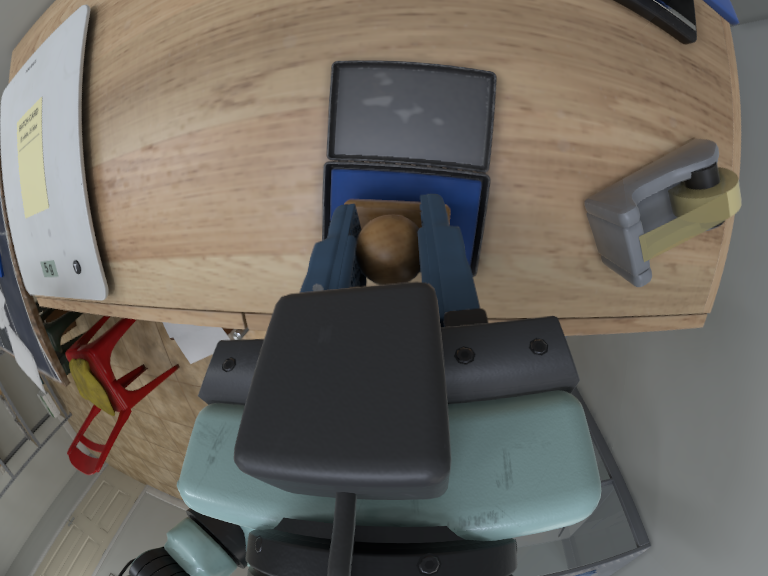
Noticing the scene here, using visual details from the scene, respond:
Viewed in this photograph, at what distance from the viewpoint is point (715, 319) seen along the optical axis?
1.137 feet

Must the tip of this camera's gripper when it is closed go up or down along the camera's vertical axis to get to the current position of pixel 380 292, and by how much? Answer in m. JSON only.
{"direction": "down", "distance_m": 0.034}

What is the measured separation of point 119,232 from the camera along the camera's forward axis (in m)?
0.246

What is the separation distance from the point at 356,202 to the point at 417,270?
0.223 ft

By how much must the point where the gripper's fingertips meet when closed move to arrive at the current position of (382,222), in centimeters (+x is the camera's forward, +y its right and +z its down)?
(-2.8, -0.4, 0.6)

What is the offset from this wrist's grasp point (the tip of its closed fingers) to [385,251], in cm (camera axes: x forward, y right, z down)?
(-3.1, -0.3, 1.8)

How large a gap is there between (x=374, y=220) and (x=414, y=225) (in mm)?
17

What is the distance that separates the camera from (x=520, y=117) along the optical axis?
18.2 centimetres

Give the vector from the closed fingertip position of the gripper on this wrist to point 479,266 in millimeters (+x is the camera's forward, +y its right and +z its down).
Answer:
(73, 68, 17)

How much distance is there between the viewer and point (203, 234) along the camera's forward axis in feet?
0.782

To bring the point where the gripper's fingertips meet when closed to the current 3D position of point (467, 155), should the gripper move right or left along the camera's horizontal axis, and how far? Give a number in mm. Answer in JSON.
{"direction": "right", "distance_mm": 53}

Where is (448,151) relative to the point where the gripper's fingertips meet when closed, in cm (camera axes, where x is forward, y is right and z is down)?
(4.0, 4.0, -5.9)

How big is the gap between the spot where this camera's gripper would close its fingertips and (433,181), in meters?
0.060

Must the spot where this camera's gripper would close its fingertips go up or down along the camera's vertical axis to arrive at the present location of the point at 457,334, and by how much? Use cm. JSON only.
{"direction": "down", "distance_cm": 4.4}

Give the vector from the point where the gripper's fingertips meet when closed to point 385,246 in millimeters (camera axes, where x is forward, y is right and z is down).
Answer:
(-31, -3, 16)

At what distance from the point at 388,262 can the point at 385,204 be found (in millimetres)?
64

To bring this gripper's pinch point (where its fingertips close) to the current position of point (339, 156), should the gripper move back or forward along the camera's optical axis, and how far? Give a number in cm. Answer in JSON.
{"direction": "forward", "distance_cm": 4.8}

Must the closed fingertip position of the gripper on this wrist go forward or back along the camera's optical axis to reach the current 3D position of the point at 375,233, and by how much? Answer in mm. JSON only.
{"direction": "back", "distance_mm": 29}

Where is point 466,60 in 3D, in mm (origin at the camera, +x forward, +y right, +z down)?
(170, 56, -154)

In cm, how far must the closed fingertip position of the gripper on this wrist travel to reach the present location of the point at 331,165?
8.1
